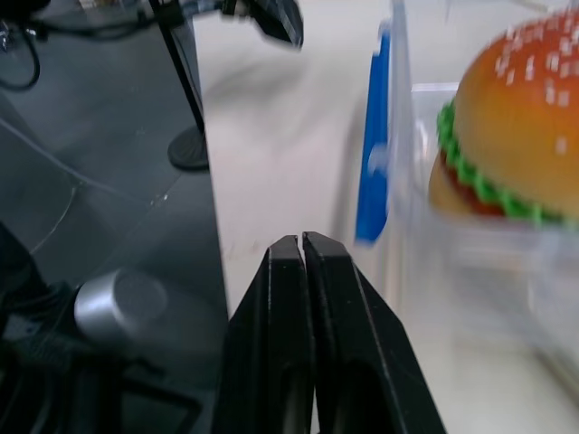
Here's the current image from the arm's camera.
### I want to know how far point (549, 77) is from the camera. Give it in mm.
122 mm

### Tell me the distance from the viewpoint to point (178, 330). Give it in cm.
39.9 cm

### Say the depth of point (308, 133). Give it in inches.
11.5 in

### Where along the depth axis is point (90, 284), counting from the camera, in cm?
37.9 cm

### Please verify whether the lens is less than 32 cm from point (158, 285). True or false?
False

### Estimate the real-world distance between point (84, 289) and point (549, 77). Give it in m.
0.413 m

